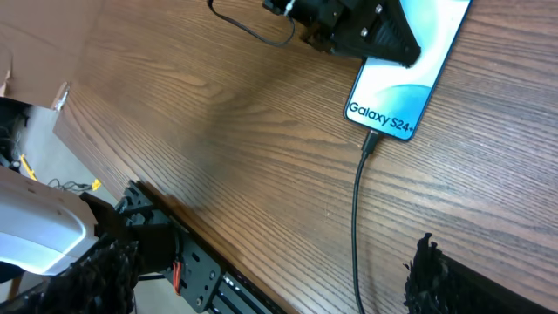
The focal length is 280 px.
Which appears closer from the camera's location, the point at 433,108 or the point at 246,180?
the point at 433,108

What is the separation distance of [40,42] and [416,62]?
2.598 ft

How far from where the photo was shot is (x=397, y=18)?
0.235m

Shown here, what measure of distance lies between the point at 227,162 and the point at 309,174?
127 millimetres

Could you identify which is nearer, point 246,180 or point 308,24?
point 308,24

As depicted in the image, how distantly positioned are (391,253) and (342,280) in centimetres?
5.9

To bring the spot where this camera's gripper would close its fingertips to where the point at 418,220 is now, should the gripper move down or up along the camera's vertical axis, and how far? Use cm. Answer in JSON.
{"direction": "down", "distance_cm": 2.7}

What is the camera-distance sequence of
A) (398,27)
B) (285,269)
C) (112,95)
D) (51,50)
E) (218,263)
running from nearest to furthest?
(398,27) < (285,269) < (218,263) < (112,95) < (51,50)

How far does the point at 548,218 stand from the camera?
0.225 meters

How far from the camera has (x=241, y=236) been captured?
0.371m

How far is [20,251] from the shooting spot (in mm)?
237

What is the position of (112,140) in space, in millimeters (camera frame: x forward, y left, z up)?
(565, 328, 30)

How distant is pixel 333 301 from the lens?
299mm

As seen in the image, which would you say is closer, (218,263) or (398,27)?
(398,27)

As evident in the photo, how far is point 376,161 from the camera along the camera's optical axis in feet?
0.985

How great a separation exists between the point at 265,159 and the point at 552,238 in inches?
11.14

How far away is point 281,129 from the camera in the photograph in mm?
367

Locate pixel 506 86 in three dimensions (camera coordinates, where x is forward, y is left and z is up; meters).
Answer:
(0.253, -0.208, 0.062)

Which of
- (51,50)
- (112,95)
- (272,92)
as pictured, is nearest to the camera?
(272,92)

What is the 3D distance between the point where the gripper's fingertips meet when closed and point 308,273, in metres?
0.246

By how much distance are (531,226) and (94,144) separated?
707 mm

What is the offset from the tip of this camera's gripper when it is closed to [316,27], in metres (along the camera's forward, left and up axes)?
(0.148, -0.035, 0.145)

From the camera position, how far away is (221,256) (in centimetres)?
38.2

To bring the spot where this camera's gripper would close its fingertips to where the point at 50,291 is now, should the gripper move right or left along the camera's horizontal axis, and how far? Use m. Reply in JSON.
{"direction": "left", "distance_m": 0.049}

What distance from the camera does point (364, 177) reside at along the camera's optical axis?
0.997ft

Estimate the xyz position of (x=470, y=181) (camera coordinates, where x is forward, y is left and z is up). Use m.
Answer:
(0.255, -0.177, -0.024)

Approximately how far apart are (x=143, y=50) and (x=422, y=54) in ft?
1.676
